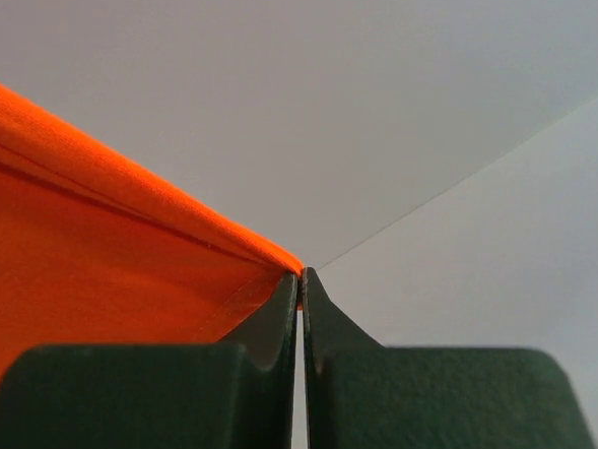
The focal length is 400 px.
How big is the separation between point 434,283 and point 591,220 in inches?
6.34

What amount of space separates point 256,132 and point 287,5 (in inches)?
5.34

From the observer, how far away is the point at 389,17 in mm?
354

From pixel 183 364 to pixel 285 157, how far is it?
1.454ft

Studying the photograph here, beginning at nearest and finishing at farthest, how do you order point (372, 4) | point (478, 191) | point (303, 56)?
point (372, 4) → point (303, 56) → point (478, 191)

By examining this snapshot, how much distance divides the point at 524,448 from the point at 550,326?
373 mm

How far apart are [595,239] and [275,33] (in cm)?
34.0

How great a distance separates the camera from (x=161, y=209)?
13.3 centimetres

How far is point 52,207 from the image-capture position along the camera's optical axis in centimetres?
13.7

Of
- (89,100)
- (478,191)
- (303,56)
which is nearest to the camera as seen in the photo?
(303,56)

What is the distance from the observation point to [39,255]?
14.2 centimetres

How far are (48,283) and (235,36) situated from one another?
0.29 m

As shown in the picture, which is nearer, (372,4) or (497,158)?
(372,4)

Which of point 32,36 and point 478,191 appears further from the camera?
point 478,191

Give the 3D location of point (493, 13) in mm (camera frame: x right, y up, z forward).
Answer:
(175, 189, 352)

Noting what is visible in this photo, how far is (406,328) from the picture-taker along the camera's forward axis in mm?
446

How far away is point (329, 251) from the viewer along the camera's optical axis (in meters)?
0.59

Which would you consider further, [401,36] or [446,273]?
[446,273]

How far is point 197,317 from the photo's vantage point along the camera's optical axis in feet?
0.51

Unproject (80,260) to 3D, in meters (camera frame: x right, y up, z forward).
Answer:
(-0.080, -0.013, 0.146)

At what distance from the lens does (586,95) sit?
40.6cm

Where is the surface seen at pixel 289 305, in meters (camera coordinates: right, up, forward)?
(-0.002, -0.021, 0.104)

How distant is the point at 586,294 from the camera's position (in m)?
0.33
